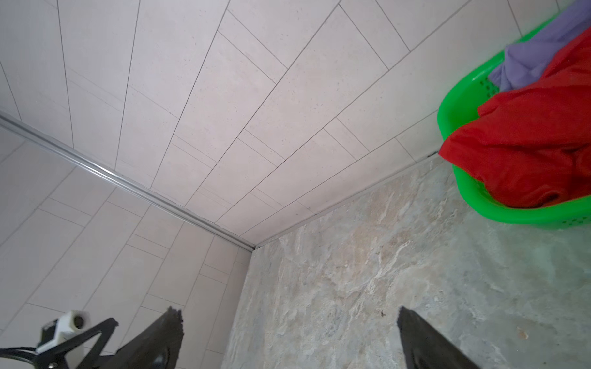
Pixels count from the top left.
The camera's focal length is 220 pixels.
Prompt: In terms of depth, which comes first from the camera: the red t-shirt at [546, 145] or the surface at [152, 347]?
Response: surface at [152, 347]

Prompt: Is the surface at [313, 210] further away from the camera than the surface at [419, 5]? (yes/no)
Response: Yes

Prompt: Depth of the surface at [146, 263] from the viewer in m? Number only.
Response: 0.738

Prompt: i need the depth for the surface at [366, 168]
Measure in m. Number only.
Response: 0.553

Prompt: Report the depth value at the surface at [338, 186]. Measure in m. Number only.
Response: 0.619

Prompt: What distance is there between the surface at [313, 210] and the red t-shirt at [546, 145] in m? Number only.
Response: 0.527

